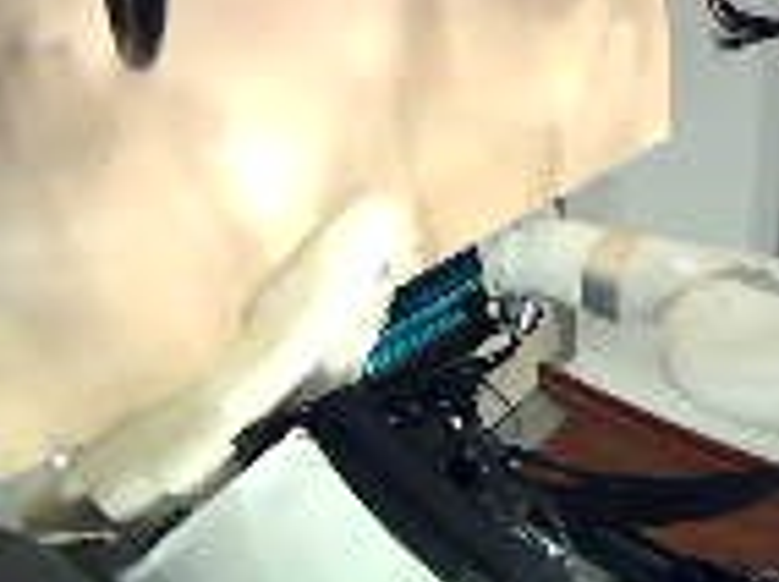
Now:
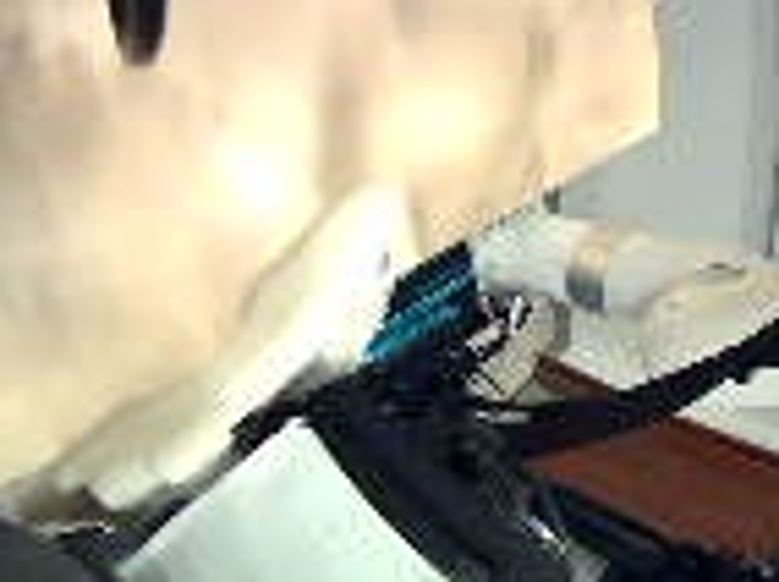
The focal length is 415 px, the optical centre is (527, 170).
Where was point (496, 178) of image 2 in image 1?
[505, 185]
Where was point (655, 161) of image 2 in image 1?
[664, 160]
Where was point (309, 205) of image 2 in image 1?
[311, 212]
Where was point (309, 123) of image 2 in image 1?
[314, 128]
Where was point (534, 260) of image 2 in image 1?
[545, 265]
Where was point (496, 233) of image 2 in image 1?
[504, 238]
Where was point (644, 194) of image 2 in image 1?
[654, 201]
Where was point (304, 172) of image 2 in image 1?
[306, 179]
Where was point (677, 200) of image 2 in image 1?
[687, 207]
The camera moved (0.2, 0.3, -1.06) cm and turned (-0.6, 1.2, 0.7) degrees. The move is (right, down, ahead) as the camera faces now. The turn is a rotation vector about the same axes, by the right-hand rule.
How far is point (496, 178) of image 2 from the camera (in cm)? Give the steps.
In image 1: (505, 185)
Lens distortion: small
Corrected for the turn = (505, 185) rotated by (0.6, -1.2, -0.7) degrees = (496, 181)
Disparity in y = 181 - 178 = 3 px, too small to triangulate
Depth by eye ≈ 43.7 cm
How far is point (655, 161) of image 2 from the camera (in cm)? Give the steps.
In image 1: (664, 160)
Lens distortion: small
Corrected for the turn = (664, 160) rotated by (0.6, -1.2, -0.7) degrees = (654, 154)
Disparity in y = 154 - 161 = -7 px, too small to triangulate
Depth by eye ≈ 131.6 cm
